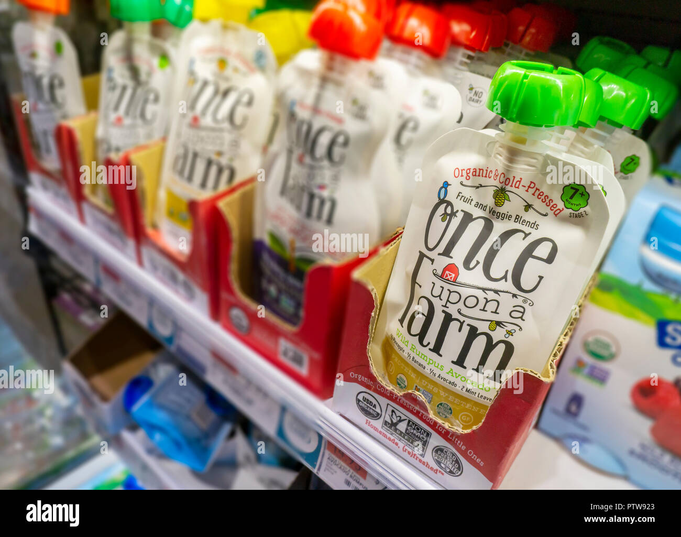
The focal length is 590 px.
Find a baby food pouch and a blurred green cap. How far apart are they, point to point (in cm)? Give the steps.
Baby food pouch: pixel (491, 255), depth: about 24.0 cm
Blurred green cap: pixel (621, 99), depth: about 22.4 cm
Offset across the image: about 7.4 cm
Depth offset = 24.0 - 22.4 = 1.6 cm
Distance = sqrt(offset across the image^2 + depth offset^2) = sqrt(7.4^2 + 1.6^2) = 7.6 cm
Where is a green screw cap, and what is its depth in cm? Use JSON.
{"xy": [537, 94], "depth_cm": 20.2}
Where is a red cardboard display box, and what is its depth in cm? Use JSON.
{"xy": [411, 412], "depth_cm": 26.2}
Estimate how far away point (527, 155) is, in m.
0.222
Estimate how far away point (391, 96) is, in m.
0.341
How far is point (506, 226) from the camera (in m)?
0.236
